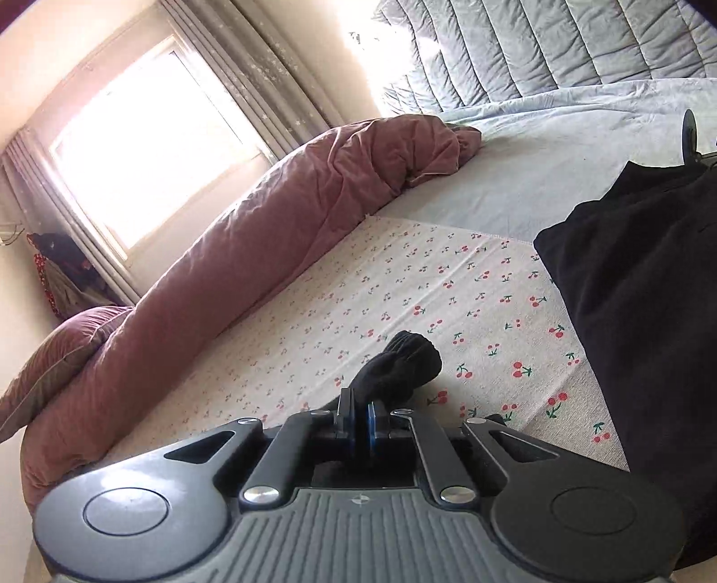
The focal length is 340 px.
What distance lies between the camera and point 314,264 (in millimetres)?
682

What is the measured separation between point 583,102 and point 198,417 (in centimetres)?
95.8

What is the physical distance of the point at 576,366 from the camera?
182mm

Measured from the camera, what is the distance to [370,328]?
1.218 ft

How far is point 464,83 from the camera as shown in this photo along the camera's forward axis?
88.7cm

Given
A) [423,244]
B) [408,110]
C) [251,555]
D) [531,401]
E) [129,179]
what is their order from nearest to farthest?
[251,555]
[531,401]
[423,244]
[408,110]
[129,179]

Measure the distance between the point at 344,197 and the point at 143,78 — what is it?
2456 mm

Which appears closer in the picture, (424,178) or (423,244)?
(423,244)

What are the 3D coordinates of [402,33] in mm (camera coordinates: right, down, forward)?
(161, -993, 998)

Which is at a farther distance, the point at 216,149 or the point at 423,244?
the point at 216,149

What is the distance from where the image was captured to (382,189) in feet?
2.349

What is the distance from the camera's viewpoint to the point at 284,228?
67.3 centimetres

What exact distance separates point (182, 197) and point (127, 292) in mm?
818

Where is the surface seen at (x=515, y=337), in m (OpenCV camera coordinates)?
(0.120, 0.034, 0.237)

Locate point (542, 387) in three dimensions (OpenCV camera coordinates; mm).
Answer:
(119, 60, 188)

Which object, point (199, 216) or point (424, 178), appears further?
point (199, 216)

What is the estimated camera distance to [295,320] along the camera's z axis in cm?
51.0

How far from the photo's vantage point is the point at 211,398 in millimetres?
464

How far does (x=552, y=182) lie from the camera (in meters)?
0.393

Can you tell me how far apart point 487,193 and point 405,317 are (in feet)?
0.869

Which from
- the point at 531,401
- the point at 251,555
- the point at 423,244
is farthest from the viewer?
the point at 423,244

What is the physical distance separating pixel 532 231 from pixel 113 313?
3.344ft

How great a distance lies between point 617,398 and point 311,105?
252.3 cm
